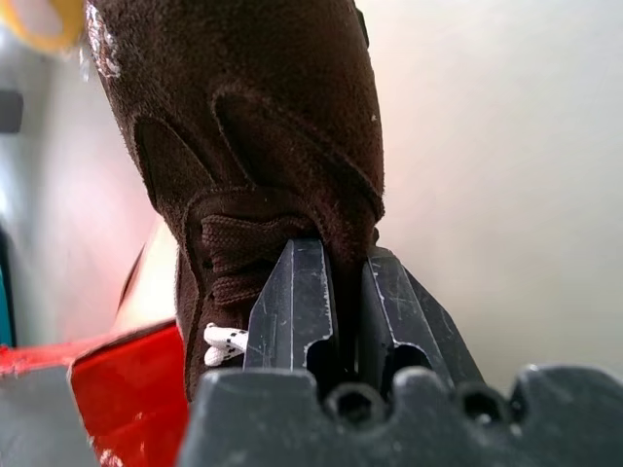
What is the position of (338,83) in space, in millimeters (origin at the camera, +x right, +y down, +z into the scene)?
(6, -29, 75)

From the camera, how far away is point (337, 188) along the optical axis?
0.082 metres

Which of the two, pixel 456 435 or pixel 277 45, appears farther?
pixel 277 45

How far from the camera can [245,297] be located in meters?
0.102

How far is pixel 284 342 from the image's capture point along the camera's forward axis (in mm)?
62

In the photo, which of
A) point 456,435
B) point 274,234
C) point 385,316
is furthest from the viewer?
point 274,234

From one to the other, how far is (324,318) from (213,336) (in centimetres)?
5.2

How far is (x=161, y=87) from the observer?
80 millimetres

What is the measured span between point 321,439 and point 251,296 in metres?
0.060

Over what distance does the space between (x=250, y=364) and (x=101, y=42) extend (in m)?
0.071

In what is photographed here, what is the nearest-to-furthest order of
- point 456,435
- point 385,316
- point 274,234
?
point 456,435 → point 385,316 → point 274,234

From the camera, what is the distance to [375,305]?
72mm

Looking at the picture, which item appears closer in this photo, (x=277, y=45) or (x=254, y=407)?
(x=254, y=407)

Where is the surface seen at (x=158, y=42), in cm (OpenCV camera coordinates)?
(-2.9, -3.8, 7.5)

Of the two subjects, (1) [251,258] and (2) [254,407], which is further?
(1) [251,258]

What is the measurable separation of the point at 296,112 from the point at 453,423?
2.32 inches

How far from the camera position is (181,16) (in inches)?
2.88

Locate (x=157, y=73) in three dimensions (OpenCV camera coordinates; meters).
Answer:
(-0.031, -0.033, 0.079)

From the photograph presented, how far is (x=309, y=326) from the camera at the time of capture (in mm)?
63

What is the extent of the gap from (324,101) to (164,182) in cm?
4.8

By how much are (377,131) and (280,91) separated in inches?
0.90

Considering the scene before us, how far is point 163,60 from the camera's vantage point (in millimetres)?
77

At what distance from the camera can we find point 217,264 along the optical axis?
10.4 centimetres
